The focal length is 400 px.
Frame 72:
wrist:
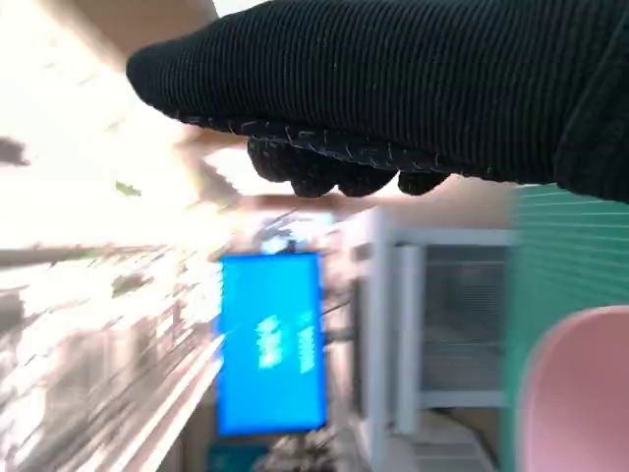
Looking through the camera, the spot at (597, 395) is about 0.191 m away.
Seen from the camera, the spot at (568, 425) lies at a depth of 0.196 m.
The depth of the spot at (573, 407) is 0.195 m.
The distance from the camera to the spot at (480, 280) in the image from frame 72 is 1.204 m.
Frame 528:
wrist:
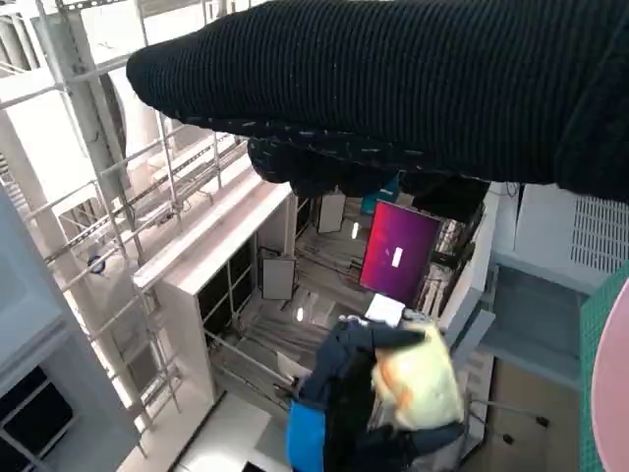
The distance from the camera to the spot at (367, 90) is 0.077 m.
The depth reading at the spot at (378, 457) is 0.276 m.
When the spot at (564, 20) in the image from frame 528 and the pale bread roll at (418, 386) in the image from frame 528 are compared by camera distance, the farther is the pale bread roll at (418, 386) in the image from frame 528.
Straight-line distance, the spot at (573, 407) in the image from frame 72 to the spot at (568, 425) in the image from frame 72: 0.010 m.
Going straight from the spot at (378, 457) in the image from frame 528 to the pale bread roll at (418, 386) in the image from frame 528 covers 0.070 m.
